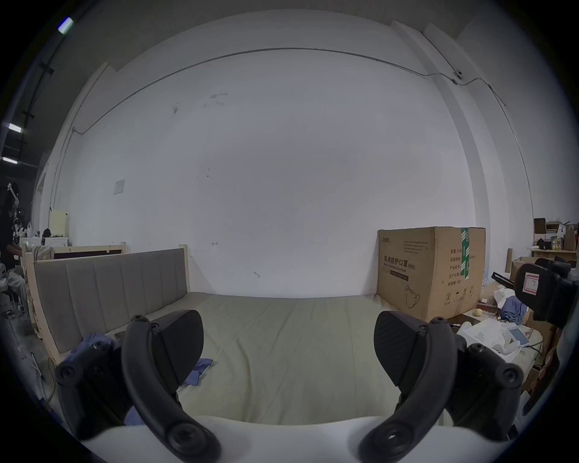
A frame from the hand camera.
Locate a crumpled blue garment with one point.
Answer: (x=200, y=369)
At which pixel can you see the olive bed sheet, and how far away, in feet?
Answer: (x=282, y=345), 2.0 ft
